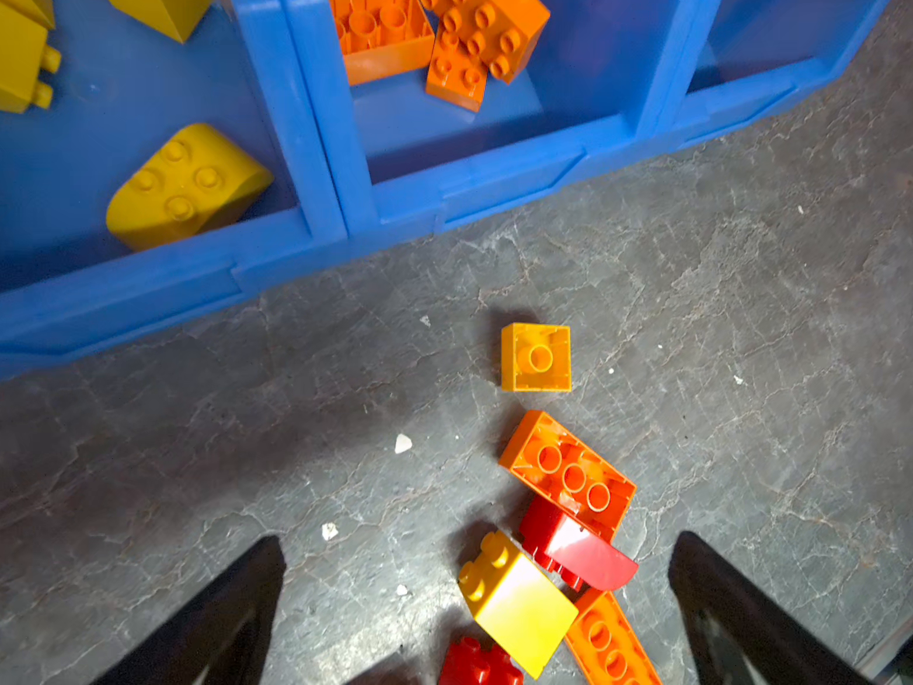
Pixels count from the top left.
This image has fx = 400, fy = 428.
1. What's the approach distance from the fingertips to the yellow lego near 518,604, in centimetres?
4.2 cm from the fingertips.
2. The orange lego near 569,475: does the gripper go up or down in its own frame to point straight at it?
It's down in the gripper's frame.
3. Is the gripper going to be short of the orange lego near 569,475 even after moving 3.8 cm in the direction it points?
Yes
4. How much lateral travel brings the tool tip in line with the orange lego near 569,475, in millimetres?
It's 50 mm to the right.
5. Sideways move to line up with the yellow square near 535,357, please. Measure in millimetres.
33 mm to the right, roughly.
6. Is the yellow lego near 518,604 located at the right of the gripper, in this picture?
Yes
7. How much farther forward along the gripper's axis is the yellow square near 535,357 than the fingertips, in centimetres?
Roughly 11.7 cm.
